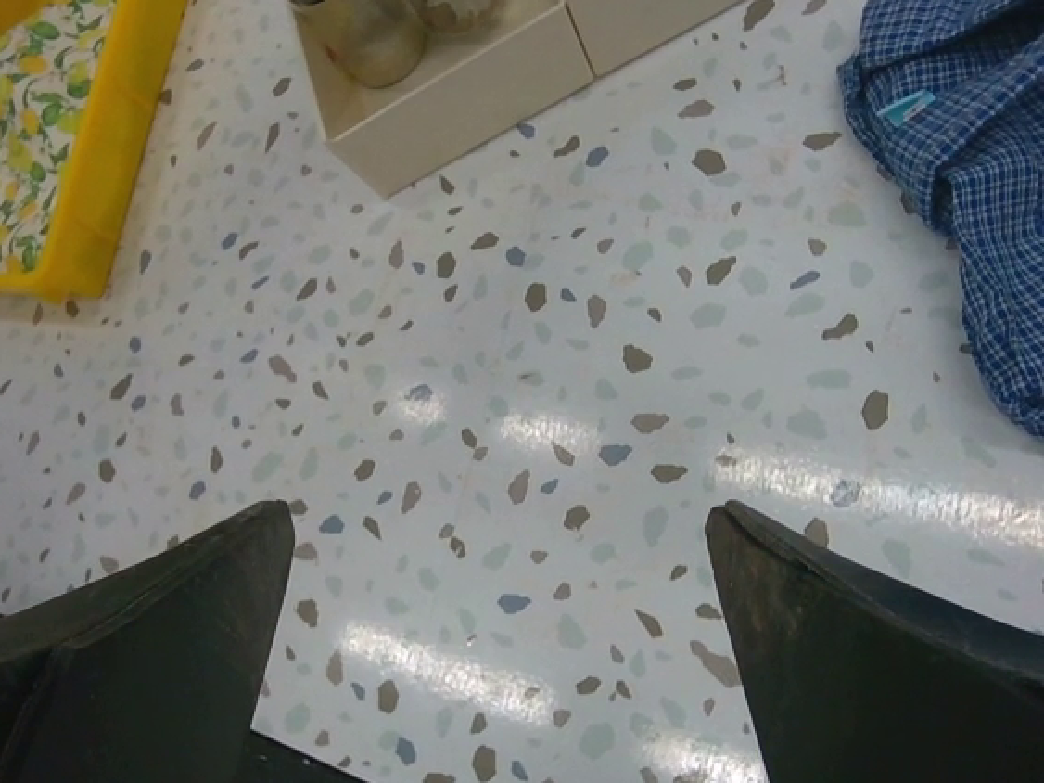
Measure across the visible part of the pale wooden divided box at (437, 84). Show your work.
Real size: about 17.1 cm
Endpoints: (319, 115), (581, 48)
Size in pixels = sqrt((581 - 319)^2 + (115 - 48)^2) = 270 px
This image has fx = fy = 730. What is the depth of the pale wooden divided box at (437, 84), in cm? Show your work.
Distance from the camera = focal length * real size / size in pixels = 730 * 17.1 / 270 = 46.2 cm
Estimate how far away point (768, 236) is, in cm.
41.1
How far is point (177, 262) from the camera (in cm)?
58.7
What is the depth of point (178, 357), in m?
0.562
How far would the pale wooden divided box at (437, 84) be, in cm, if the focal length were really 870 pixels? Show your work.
Distance from the camera = focal length * real size / size in pixels = 870 * 17.1 / 270 = 55.1 cm
